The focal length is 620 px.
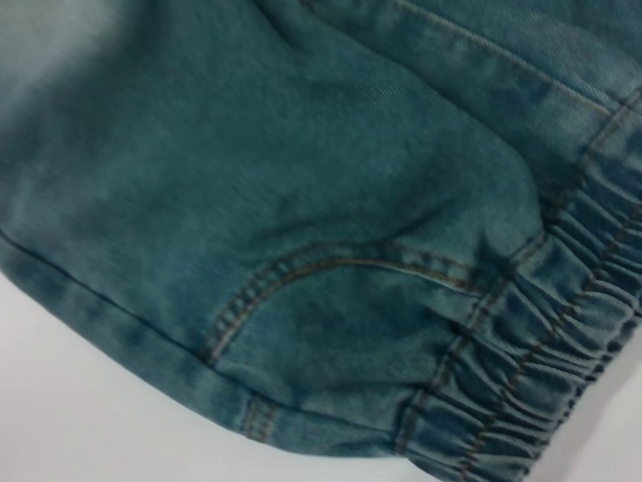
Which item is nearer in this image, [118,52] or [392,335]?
[392,335]

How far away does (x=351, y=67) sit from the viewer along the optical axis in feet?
0.841

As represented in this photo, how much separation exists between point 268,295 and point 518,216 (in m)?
0.098

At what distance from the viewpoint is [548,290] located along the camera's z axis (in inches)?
8.38

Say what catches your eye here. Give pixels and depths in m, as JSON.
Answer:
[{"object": "crinkled gathered elastic waistband", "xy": [524, 376], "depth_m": 0.213}]

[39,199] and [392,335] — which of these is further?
[39,199]

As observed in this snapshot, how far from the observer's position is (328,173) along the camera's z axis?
24.3 centimetres

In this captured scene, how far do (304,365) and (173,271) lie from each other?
67 millimetres

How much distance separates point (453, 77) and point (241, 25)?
93mm

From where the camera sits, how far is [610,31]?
0.778ft

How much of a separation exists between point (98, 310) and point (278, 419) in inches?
3.58

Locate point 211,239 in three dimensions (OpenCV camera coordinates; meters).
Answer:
(-0.044, -0.001, 0.250)

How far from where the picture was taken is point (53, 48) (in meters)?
0.286

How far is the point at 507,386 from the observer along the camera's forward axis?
0.701 feet

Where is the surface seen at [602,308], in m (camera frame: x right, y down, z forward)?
(0.095, 0.023, 0.210)

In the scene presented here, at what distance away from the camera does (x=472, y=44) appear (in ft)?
0.803

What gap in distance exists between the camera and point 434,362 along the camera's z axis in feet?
0.721
